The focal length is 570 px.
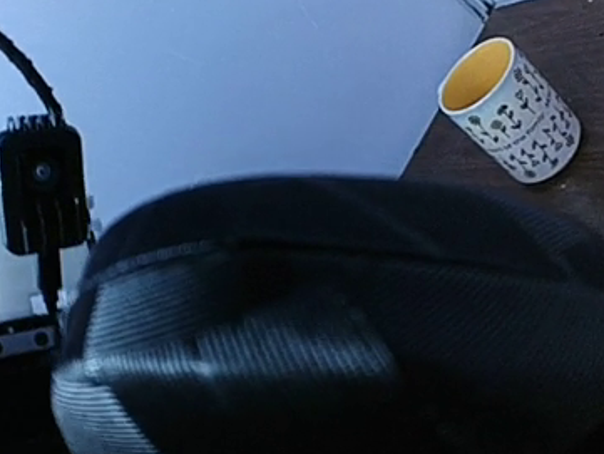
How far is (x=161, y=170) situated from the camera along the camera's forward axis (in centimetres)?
67.6

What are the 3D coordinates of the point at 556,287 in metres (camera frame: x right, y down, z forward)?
(0.025, 0.006, 0.051)

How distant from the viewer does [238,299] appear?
0.048 meters

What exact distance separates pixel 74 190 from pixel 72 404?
0.178m

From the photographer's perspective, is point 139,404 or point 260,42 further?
point 260,42

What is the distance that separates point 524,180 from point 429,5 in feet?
1.327

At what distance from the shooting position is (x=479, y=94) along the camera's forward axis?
0.510 m

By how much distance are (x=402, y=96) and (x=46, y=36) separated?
19.34 inches

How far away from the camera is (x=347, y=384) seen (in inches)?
1.79

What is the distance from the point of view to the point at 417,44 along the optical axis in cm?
79.5

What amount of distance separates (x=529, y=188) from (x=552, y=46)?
204mm

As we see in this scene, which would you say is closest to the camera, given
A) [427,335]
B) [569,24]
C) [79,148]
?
[427,335]

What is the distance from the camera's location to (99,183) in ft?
2.121

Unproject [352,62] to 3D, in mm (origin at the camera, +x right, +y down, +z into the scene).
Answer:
(70, -225, 758)

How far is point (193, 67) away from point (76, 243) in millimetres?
502

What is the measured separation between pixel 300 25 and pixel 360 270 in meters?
0.724

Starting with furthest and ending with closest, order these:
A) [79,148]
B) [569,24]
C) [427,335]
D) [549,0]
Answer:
1. [549,0]
2. [569,24]
3. [79,148]
4. [427,335]

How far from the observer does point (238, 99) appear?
2.304 feet

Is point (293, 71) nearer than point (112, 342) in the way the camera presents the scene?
No

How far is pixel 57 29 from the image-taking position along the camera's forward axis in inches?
23.71

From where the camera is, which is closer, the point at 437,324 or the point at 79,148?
the point at 437,324

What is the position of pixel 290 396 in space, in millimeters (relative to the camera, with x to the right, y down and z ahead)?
(-1, 14, 46)

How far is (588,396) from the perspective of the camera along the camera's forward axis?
0.157 ft
